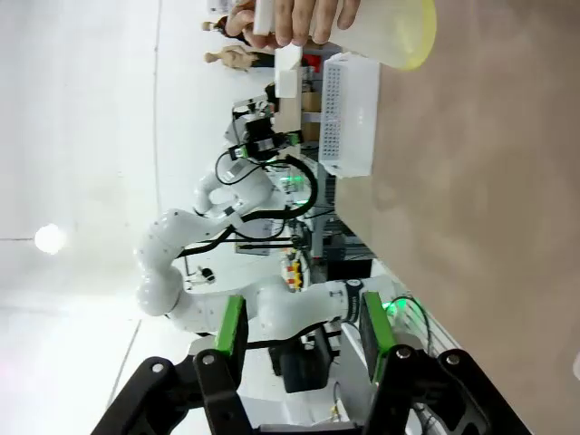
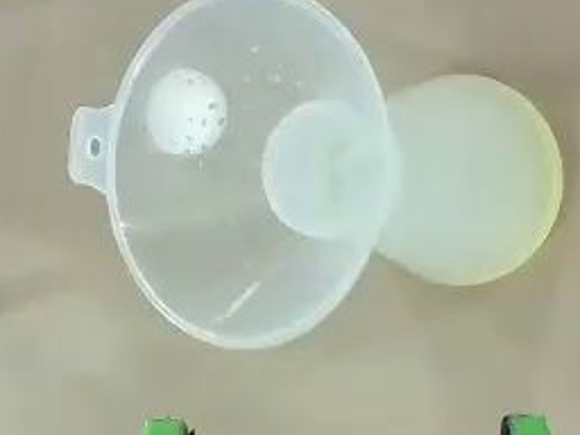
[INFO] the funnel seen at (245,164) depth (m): 0.3
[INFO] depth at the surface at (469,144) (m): 0.3
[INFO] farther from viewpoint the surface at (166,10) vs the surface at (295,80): surface at (166,10)
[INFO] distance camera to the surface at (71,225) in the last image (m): 0.5
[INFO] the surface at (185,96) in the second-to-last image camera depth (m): 3.7
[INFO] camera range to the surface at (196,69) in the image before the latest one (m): 3.6
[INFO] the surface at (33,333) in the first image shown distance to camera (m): 2.6
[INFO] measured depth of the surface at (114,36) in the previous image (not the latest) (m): 3.1
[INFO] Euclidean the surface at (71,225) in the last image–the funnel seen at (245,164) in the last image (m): 0.3
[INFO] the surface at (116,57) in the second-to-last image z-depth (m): 3.2
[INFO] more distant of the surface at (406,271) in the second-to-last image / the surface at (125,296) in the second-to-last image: surface at (125,296) in the second-to-last image
